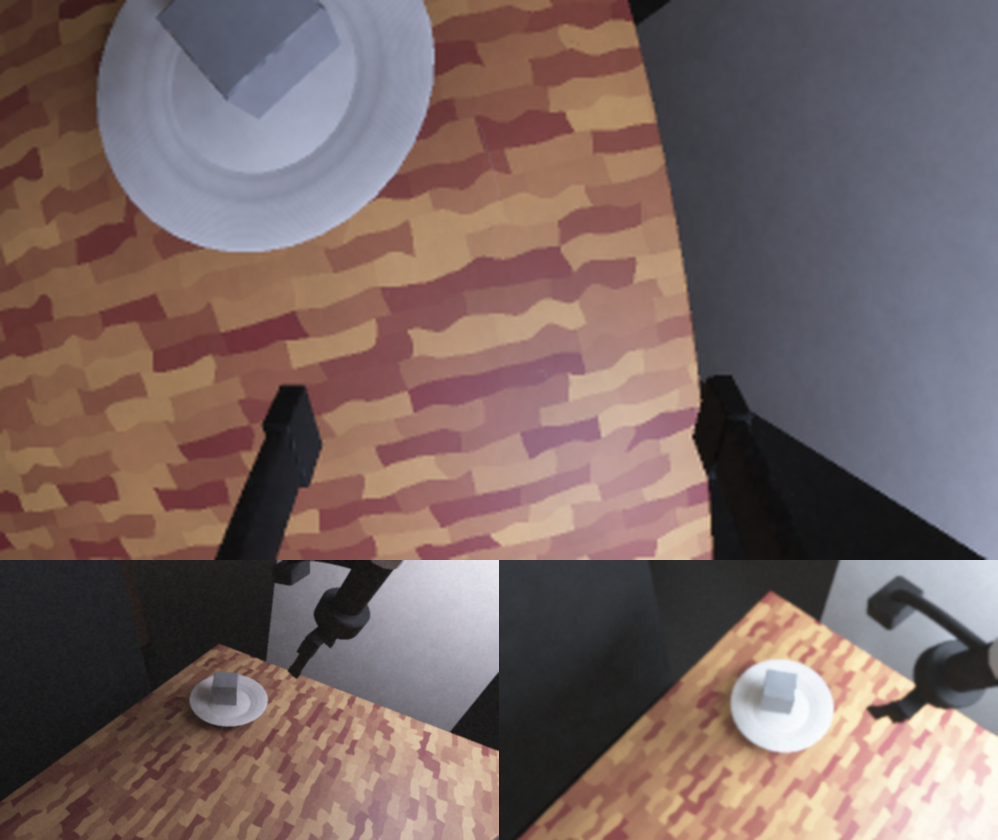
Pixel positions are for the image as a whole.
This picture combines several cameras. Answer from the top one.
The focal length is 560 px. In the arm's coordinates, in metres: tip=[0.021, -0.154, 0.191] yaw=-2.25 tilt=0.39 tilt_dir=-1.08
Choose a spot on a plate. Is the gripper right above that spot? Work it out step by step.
Plate: pixel (307, 133)
Going straight down, the gripper lands at: (460, 316)
Gap right in the picture ≈ -0.068 m
Gap up in the picture ≈ 0.086 m
Picture right, in the arm's axes = (cos(yaw), sin(yaw)) = (cos(-2.25), sin(-2.25)) = (-0.628, -0.778)
Picture up, in the arm's axes = (-sin(yaw), cos(yaw)) = (0.778, -0.628)
Move = gap right × picture right + gap up × picture up = -0.068 × (-0.628, -0.778) + 0.086 × (0.778, -0.628) = (0.110, -0.001) m
New position = tip + move = (0.021, -0.154) + (0.110, -0.001) = (0.131, -0.155) m
Length of the move = √(0.110² + (-0.001)²) = 0.110 m
Lined up (within 0.02 m)? 0.110 ≥ 0.02, so no
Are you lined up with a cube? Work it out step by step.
Cube: pixel (250, 28)
Going straight down, the gripper lands at: (460, 316)
Gap right in the picture ≈ -0.080 m
Gap up in the picture ≈ 0.120 m
Picture right, in the arm's axes = (cos(yaw), sin(yaw)) = (cos(-2.25), sin(-2.25)) = (-0.628, -0.778)
Picture up, in the arm's axes = (-sin(yaw), cos(yaw)) = (0.778, -0.628)
Move = gap right × picture right + gap up × picture up = -0.080 × (-0.628, -0.778) + 0.120 × (0.778, -0.628) = (0.144, -0.013) m
New position = tip + move = (0.021, -0.154) + (0.144, -0.013) = (0.165, -0.167) m
Length of the move = √(0.144² + (-0.013)²) = 0.145 m
Lined up (within 0.02 m)? 0.145 ≥ 0.02, so no
